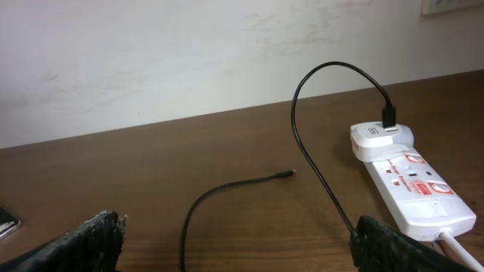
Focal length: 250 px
Looking through the camera, the socket near (416, 188) is about 0.267 metres away.
Relative to the jaws, the side-to-side position of the socket near (416, 188) is 0.193 metres right.
